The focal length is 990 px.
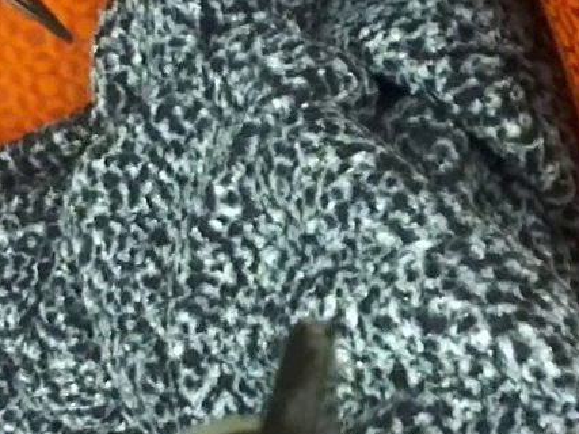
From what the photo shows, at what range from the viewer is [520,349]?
0.363m

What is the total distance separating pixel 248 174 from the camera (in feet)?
1.485

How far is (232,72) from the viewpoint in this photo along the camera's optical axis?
0.481 m

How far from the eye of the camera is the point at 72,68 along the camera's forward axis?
599mm

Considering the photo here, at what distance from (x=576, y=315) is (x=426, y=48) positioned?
15.2cm

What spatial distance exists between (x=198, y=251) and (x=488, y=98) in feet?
0.493

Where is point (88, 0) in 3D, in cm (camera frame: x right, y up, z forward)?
(-11.2, 12.3, 58.3)

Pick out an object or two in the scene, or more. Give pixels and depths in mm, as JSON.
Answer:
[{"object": "fleece", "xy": [322, 201], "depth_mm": 429}]

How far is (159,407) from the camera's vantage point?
0.510 m

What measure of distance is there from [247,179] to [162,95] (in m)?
0.076

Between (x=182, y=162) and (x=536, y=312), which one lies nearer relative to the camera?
(x=536, y=312)

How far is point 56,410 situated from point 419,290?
280mm

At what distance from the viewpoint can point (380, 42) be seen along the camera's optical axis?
47.5cm

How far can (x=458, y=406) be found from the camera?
14.87 inches

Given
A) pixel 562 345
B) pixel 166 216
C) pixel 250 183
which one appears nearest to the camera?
pixel 562 345

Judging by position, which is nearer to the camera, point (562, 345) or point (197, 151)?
point (562, 345)

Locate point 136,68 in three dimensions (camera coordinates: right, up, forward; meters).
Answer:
(-0.080, 0.079, 0.541)

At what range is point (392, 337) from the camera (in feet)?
1.288
